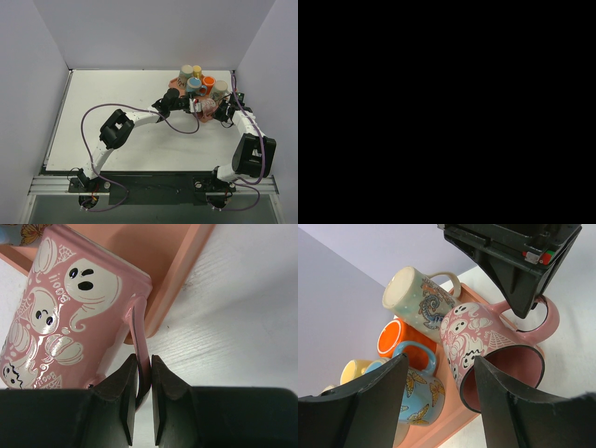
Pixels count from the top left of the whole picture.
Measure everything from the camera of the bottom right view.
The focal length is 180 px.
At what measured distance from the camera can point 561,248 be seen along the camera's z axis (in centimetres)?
12.9

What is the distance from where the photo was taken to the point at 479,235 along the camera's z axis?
5.79 inches

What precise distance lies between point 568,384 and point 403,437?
272 mm

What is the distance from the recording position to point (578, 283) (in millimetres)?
258

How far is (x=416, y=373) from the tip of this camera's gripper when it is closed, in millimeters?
144

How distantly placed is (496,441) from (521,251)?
119 mm

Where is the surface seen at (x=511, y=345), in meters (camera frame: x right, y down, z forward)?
(0.056, 0.006, 0.156)

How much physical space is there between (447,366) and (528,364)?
0.552 feet

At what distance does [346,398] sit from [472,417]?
24.0 cm

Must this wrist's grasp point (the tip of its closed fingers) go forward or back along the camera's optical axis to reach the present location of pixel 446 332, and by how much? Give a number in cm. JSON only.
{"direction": "forward", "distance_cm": 7.1}

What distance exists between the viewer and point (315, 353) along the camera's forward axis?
16.20 inches

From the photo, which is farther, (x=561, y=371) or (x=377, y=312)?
(x=377, y=312)

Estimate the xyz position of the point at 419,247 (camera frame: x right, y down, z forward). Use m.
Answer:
(-0.069, -0.232, 0.467)

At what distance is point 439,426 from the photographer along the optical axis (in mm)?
264

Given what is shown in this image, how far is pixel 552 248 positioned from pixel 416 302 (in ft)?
0.580

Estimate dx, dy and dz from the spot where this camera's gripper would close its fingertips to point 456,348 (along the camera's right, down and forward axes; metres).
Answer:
(0.015, -0.006, 0.040)

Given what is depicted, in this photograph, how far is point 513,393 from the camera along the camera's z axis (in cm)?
7.4

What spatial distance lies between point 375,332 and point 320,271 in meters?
0.206

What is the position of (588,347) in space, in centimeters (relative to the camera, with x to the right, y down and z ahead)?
(17.2, 1.2, 21.9)

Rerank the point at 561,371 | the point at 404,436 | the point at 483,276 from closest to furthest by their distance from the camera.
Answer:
the point at 561,371 → the point at 404,436 → the point at 483,276

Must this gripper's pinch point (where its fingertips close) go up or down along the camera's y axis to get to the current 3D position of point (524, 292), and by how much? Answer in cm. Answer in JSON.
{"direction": "up", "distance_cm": 5.9}

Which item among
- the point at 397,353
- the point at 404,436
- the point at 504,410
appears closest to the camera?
the point at 504,410

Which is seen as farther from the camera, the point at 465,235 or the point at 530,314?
the point at 530,314

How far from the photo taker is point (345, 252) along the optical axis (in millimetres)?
494

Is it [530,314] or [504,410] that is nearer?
[504,410]

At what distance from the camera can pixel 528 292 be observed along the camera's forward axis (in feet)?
0.546

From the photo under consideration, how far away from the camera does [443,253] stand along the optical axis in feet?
1.557
